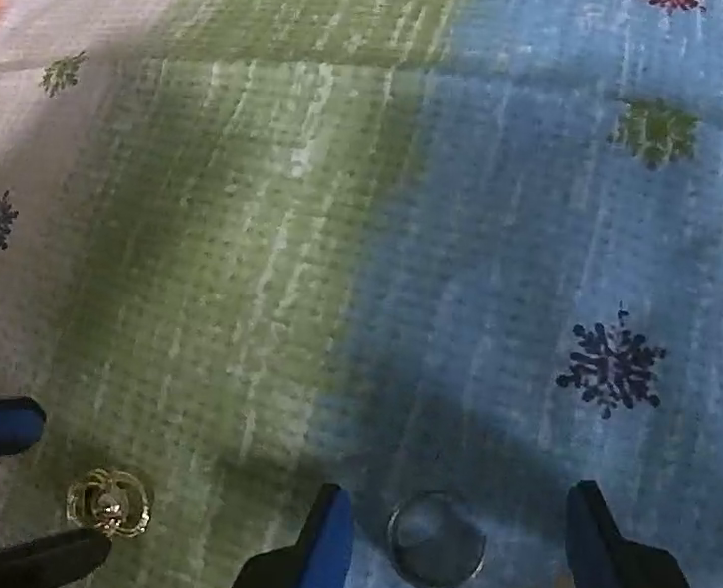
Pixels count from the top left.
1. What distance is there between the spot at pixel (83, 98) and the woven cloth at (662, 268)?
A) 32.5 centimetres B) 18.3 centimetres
B
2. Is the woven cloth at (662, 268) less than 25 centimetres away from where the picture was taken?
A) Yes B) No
A
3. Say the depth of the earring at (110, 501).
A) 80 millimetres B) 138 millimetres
B
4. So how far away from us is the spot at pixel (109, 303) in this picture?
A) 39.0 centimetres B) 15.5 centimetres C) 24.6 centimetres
B
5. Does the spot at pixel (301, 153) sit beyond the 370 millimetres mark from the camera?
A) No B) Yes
A
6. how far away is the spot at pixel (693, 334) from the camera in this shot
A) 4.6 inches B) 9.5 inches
A
